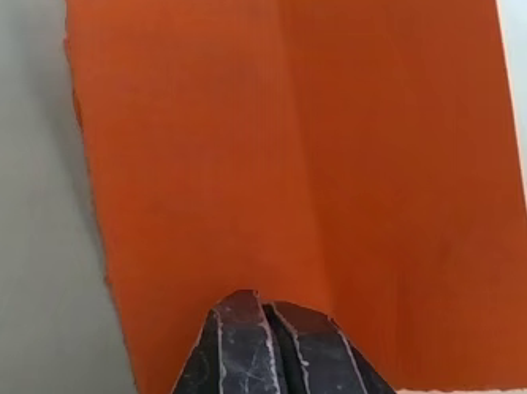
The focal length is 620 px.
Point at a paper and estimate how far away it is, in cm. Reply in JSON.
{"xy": [291, 79], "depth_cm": 12.5}
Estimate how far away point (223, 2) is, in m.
0.12
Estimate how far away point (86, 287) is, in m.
0.09
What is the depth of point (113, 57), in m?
0.11
